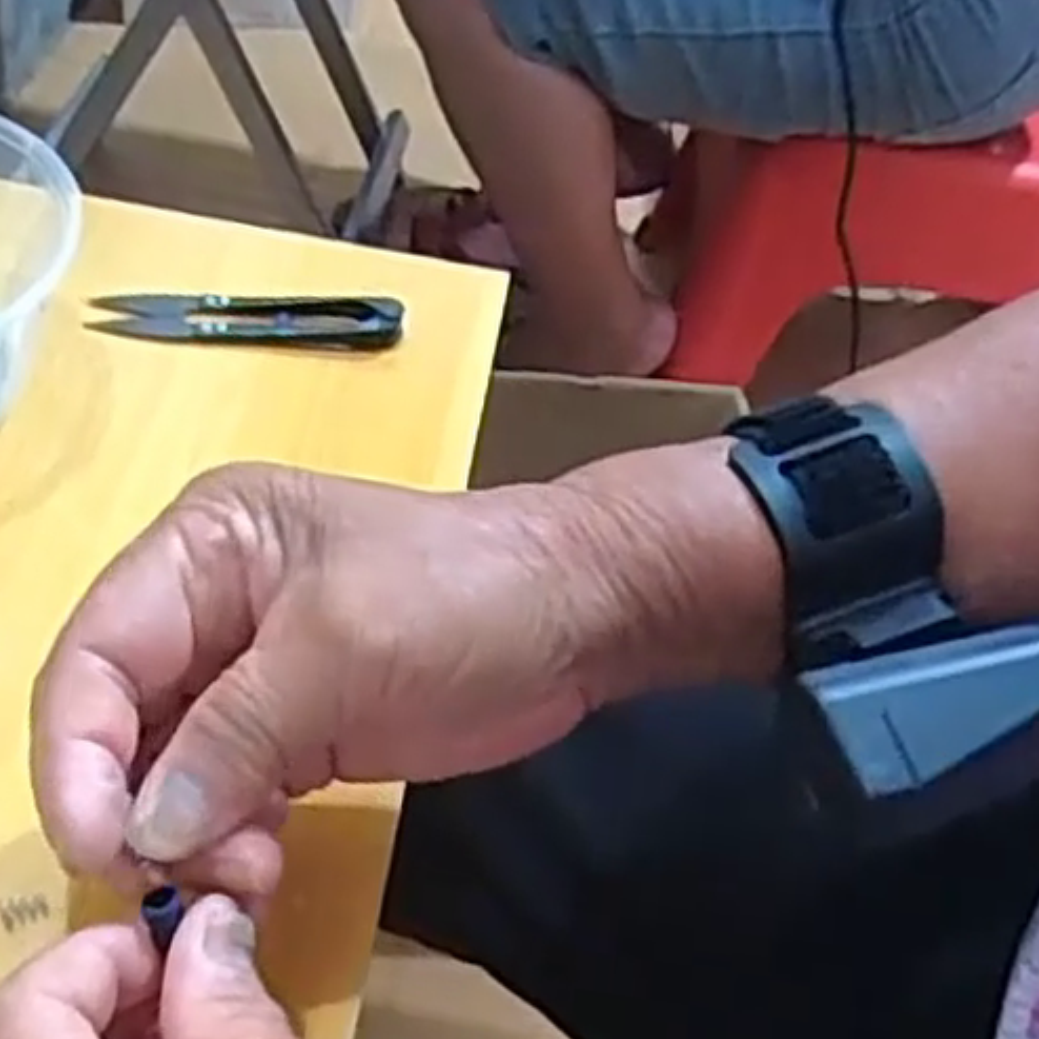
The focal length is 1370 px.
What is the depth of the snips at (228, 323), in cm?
45.8
